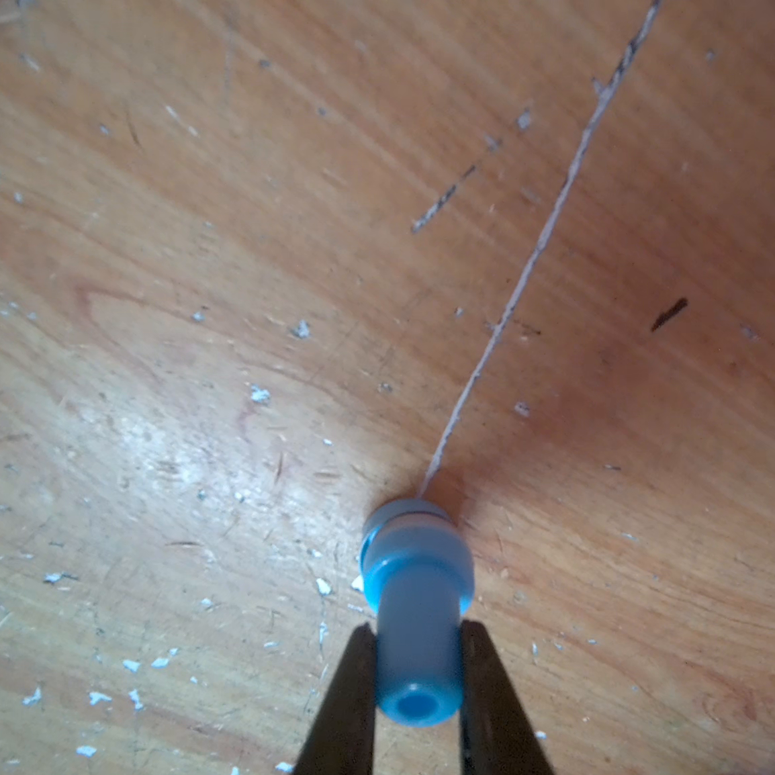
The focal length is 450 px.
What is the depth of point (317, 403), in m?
0.108
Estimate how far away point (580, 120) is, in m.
0.091
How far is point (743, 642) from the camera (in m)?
0.141
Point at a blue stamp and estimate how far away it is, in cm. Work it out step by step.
Pixel: (416, 557)
Edge pixels: (408, 498), (436, 724)
Apparent span = sqrt((436 - 408)**2 + (724 - 498)**2) = 228 px
True span ~ 4.7 cm
Depth = focal length * true span / apparent span = 450 * 4.7 / 228 = 9.3 cm
